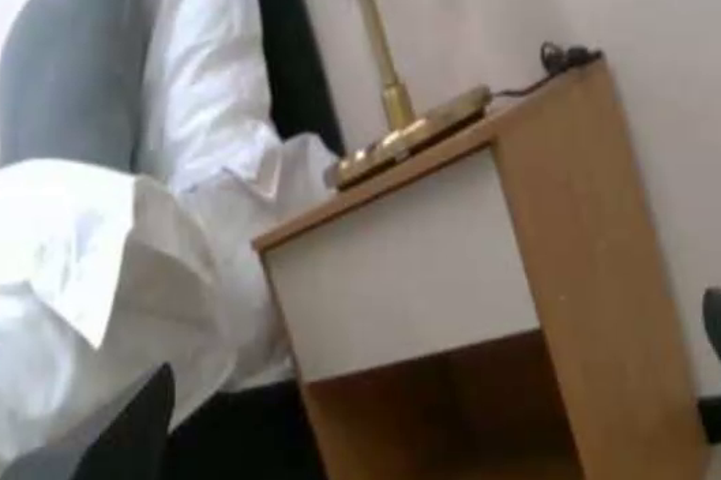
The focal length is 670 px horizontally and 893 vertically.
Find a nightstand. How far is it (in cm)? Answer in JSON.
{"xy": [477, 310], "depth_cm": 68.9}
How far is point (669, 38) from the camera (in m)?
0.83
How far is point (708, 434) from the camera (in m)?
0.89
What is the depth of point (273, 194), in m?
1.01
